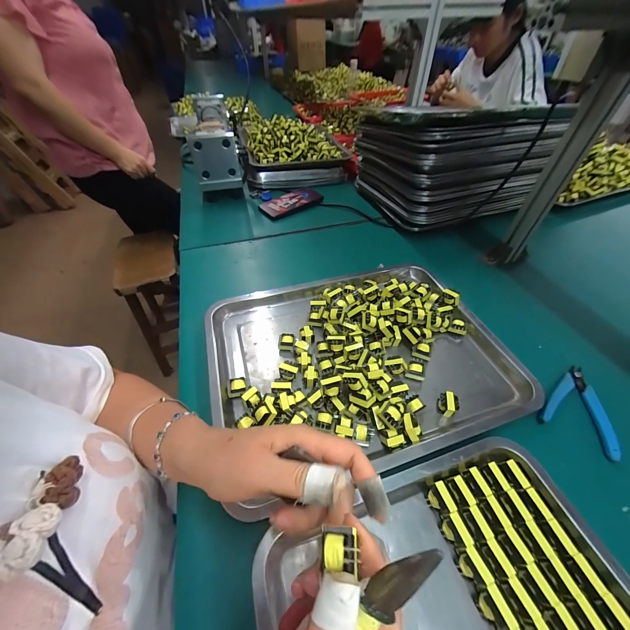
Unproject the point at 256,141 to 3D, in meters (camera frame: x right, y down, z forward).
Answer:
(-0.184, -0.544, 0.840)

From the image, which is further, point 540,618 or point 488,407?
point 488,407

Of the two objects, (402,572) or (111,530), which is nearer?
(402,572)

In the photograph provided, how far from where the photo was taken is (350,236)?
2.015 ft

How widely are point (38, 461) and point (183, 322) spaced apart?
26.5 cm

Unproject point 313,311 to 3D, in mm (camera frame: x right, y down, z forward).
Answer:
(-3, -6, 416)

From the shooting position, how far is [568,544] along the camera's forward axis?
0.752 feet

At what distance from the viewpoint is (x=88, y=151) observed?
0.806m

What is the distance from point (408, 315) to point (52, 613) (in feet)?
1.310

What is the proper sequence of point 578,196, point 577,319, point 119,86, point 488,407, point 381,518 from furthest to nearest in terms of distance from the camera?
point 119,86, point 578,196, point 577,319, point 488,407, point 381,518

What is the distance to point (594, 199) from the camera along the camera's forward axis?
0.657 metres

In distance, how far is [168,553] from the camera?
0.257 meters

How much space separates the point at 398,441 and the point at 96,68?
1.255 meters

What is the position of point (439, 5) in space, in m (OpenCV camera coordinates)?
(0.239, -0.596, 0.516)

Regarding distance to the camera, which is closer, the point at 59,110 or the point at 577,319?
the point at 577,319

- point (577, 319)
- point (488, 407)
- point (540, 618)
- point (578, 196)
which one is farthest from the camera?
point (578, 196)

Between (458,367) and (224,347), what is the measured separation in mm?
331

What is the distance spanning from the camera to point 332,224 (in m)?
0.626

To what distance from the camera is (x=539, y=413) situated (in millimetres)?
324

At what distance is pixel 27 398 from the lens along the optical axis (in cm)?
19.4

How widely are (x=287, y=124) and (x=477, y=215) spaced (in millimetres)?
608

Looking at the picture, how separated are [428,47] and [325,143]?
12.49 inches

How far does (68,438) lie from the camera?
19.4cm
